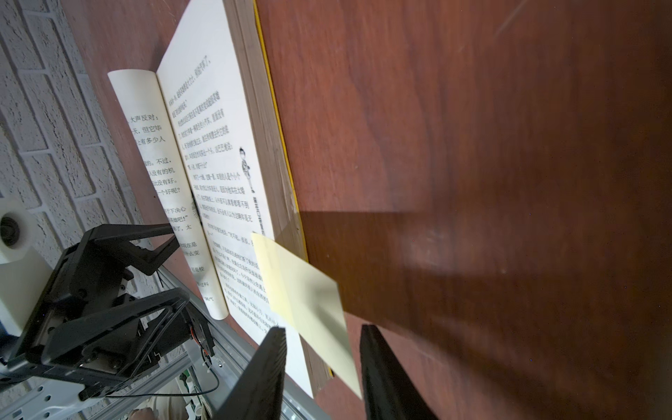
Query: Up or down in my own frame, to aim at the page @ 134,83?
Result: The answer is up.
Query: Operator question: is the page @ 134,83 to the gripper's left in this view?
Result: yes
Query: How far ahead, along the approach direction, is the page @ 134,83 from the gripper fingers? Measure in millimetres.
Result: 130 mm along the approach axis.
